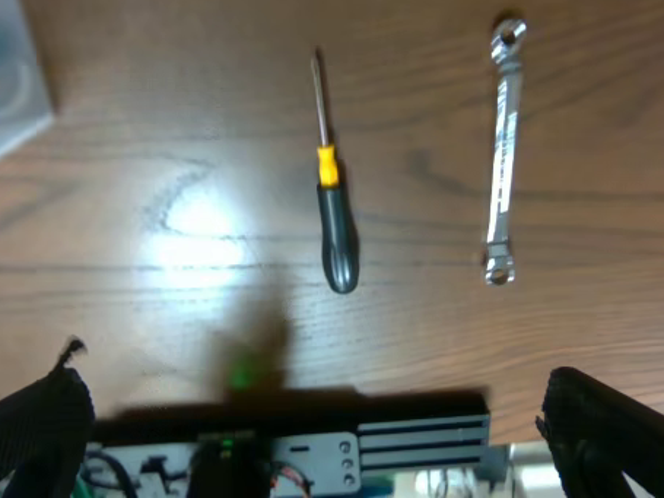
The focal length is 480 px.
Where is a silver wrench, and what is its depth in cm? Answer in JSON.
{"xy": [512, 29], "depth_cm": 25.5}
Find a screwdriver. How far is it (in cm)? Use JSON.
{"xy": [340, 241], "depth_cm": 29.4}
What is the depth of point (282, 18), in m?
0.255
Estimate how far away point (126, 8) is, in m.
0.253
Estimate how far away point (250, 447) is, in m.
0.358
